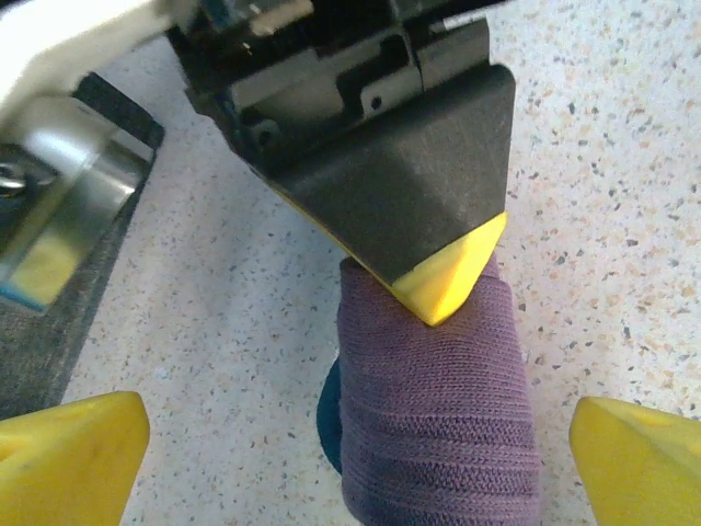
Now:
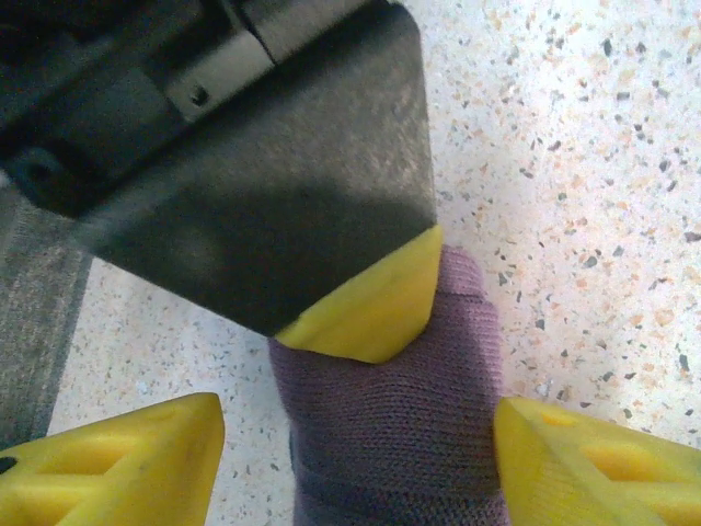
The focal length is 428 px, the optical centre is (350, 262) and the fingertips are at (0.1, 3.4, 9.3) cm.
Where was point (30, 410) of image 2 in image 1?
[40, 397]
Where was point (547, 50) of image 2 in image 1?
[528, 107]
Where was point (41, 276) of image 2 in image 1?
[68, 270]
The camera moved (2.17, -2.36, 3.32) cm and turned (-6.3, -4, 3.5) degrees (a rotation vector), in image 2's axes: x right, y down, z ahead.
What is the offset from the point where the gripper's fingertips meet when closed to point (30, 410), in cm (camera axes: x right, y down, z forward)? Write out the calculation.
Match in image 1: (40, 397)
Lens distortion: small
Corrected for the turn = (40, 397) rotated by (6.3, 4, -3.5) degrees = (98, 358)
Shift in x = 98 - 30 = 68 px
Pixels from centre = 98 - 350 = -252 px
Depth = (focal length * move right - pixels from centre * move ahead) / shift = (428 * 2.17 - (-252) * 3.32) / 68 = (928.76 - (-836.64)) / 68 = 1765.4 / 68 = 26.0 cm
Right of the camera: about -19.7 cm
Down from the camera: about 9.1 cm
Offset = (right, down, depth) - fingertips = (-19.7, 9.1, 26.0) - (0.1, 3.4, 9.3) = (-19.8, 5.7, 16.7) cm
Between the fingers? no
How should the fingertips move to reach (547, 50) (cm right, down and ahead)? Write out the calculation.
Match in image 1: (528, 107)
Lens distortion: small
Corrected for the turn = (528, 107) rotated by (6.3, 4, -3.5) degrees = (562, 32)
Shift in y = 32 - 50 = -18 px
Pixels from centre = 32 - 262 = -230 px
Depth = (focal length * move down - pixels from centre * move ahead) / shift = (428 * (-2.36) - (-230) * 3.32) / (-18) = (-1010.08 - (-763.6)) / (-18) = -246.48 / (-18) = 13.7 cm
Right of the camera = (x - centre x) * depth / focal length = (547 - 350) * 13.7 / 428 = 6.3 cm
Down from the camera = (y - centre y) * depth / focal length = (50 - 262) * 13.7 / 428 = -6.8 cm
Offset = (right, down, depth) - fingertips = (6.3, -6.8, 13.7) - (0.1, 3.4, 9.3) = (6.2, -10.2, 4.4) cm
Between the fingers? no
